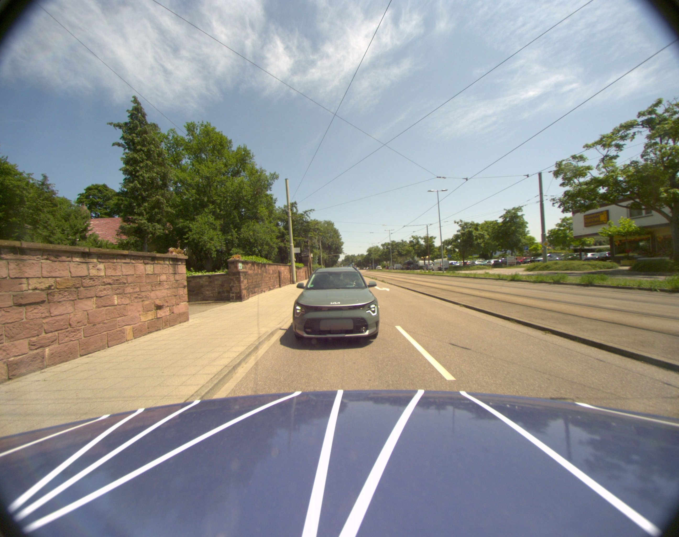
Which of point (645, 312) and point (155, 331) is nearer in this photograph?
point (155, 331)

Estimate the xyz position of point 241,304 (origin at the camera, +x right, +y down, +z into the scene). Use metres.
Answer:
(-4.85, 1.63, 11.59)

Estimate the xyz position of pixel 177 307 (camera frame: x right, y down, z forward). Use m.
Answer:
(-4.63, 1.03, 6.77)

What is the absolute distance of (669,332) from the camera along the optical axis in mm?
4870

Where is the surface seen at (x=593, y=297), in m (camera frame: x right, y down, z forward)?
(9.62, 1.00, 9.07)

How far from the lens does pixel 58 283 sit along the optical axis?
3957 mm

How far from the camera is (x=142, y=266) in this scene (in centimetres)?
565

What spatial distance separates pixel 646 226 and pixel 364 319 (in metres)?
33.4

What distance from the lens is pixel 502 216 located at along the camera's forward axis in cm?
3966

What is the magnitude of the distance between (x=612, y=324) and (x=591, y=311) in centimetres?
163

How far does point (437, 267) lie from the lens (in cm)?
4699

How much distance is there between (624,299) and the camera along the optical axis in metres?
8.41

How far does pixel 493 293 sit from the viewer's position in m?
11.8

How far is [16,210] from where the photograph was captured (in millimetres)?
24019

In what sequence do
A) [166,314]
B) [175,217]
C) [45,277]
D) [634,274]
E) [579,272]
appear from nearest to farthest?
[45,277] < [166,314] < [634,274] < [579,272] < [175,217]

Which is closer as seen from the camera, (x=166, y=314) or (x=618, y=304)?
(x=166, y=314)

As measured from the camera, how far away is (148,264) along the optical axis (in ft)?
19.2

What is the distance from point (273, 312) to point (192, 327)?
2775 millimetres

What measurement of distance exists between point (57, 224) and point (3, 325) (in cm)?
2373

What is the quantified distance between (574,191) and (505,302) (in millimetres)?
15313

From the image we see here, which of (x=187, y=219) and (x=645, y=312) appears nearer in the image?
(x=645, y=312)

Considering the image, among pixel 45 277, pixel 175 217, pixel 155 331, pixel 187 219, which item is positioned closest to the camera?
pixel 45 277

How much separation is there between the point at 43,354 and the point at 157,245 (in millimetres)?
27598
